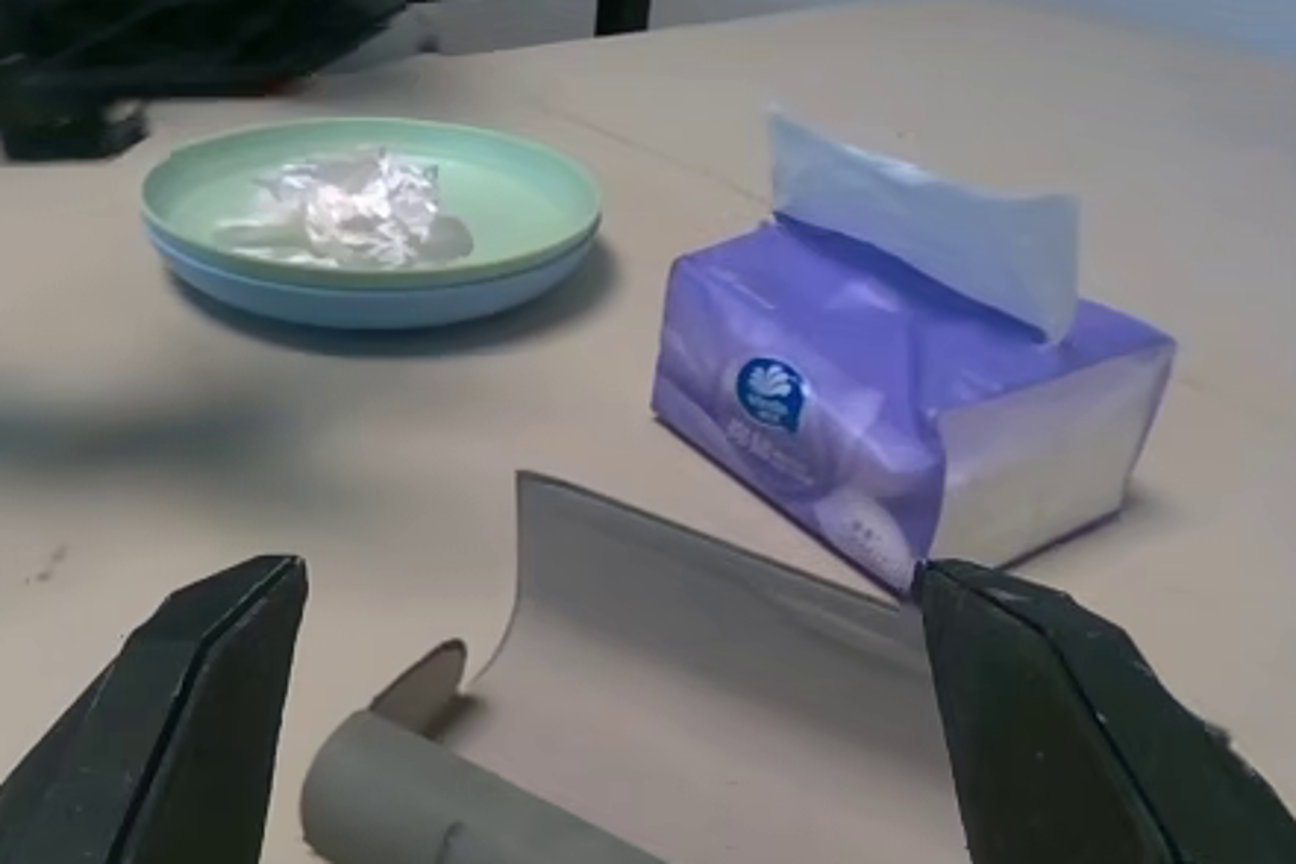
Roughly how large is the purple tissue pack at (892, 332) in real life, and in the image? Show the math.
Actual size ≈ 14.0 cm
Edge pixels: (752, 232), (1125, 499)
Size in the image = √((1125 - 752)² + (499 - 232)²) = 459 px
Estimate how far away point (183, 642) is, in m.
0.099
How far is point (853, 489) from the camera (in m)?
0.315
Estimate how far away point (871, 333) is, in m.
0.327
